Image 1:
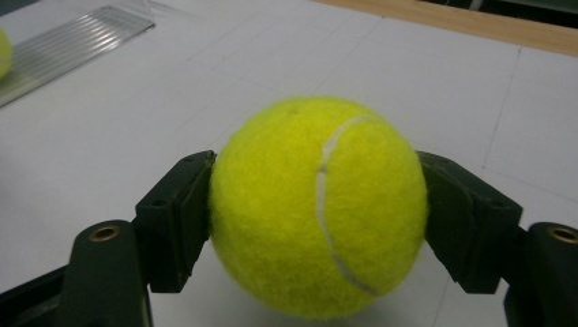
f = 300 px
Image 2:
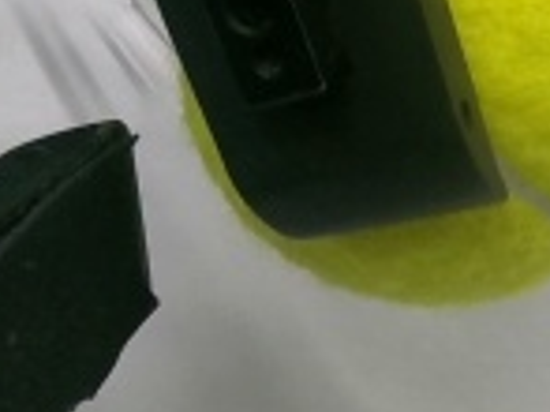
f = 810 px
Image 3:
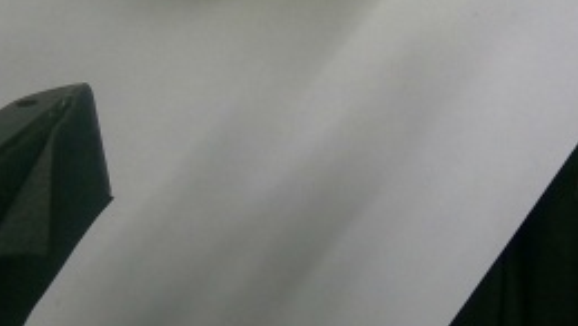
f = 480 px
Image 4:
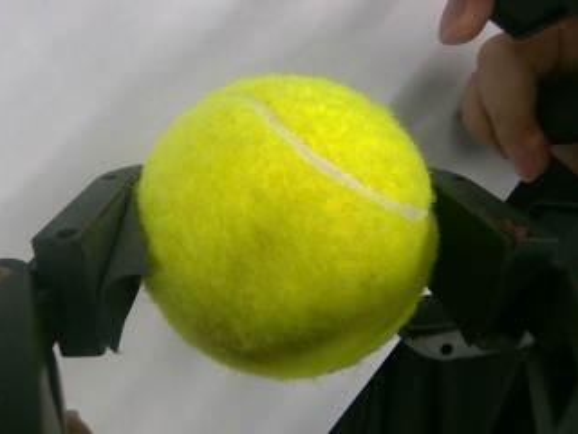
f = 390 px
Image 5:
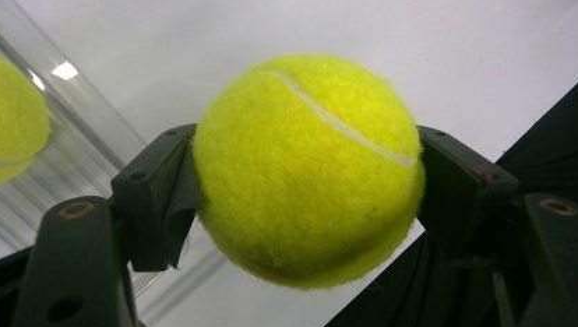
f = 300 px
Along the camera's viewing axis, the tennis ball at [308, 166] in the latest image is 7 cm out.
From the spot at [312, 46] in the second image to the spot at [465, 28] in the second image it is 2 cm.
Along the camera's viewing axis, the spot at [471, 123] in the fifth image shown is 23 cm out.
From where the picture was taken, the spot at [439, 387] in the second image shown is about 17 cm away.
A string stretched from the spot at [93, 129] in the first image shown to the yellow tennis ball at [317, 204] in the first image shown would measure 21 cm.
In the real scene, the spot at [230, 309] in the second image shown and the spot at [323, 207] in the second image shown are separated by 13 cm, point to point.
